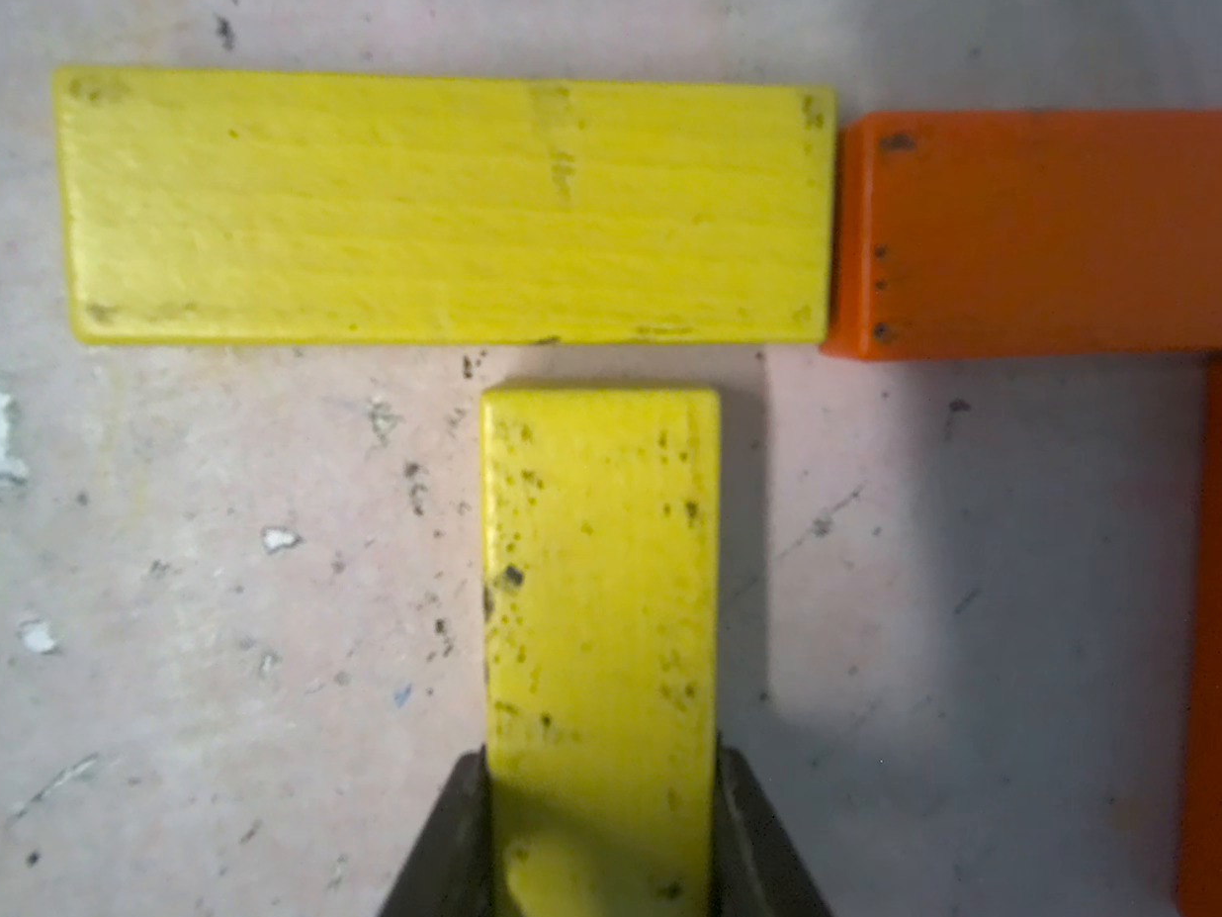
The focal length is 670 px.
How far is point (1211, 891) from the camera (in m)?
0.108
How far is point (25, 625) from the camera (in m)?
0.095
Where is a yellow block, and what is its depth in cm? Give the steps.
Location: (281, 207)
Edge pixels: (64, 205), (830, 205)
Span in pixels = 830 - 64 = 766 px
Physical span ≈ 9.1 cm
Depth = focal length * physical span / span in pixels = 670 * 9.1 / 766 = 8.0 cm
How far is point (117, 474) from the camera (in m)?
0.094
